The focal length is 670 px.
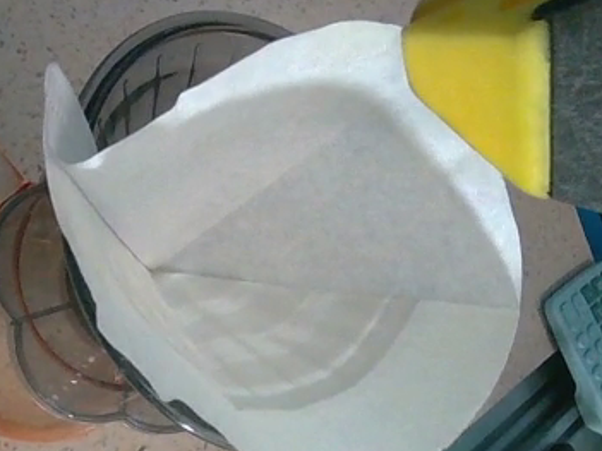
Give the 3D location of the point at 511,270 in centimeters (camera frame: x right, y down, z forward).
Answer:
(4.8, 1.0, 15.8)

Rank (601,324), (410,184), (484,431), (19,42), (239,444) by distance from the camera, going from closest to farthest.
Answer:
(239,444) → (410,184) → (19,42) → (484,431) → (601,324)

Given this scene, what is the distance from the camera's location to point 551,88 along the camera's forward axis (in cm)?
11.8

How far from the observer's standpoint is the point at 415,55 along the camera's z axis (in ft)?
0.450

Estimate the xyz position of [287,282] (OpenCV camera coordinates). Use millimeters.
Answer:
(-4, 14, 168)

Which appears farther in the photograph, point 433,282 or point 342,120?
point 433,282

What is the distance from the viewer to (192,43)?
0.161m

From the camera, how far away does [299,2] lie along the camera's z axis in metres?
0.447

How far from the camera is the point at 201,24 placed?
16.0 cm

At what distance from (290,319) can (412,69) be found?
6.6 centimetres

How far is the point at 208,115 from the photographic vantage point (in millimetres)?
121

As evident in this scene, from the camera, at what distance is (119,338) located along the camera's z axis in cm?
12.5

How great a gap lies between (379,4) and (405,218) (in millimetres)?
388

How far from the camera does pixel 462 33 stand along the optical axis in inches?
4.90

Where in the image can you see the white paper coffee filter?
(314,258)

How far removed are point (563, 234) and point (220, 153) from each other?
0.528 meters

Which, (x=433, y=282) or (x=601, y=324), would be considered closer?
(x=433, y=282)

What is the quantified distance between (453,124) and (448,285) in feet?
0.137
